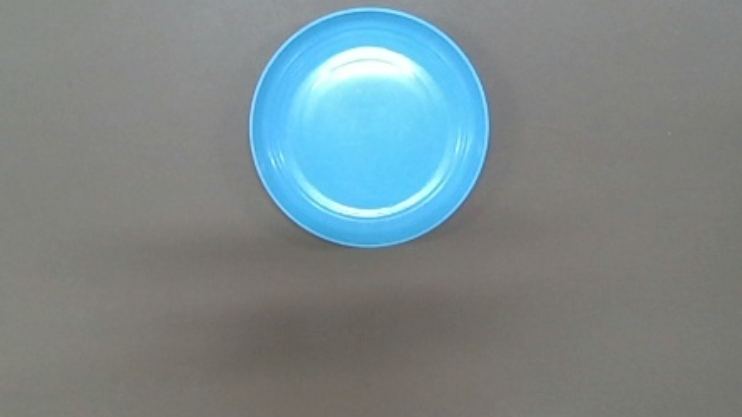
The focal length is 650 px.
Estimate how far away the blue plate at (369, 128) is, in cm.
53.4
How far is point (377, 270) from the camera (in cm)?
57.8
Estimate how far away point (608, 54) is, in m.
0.549
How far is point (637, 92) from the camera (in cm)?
55.4
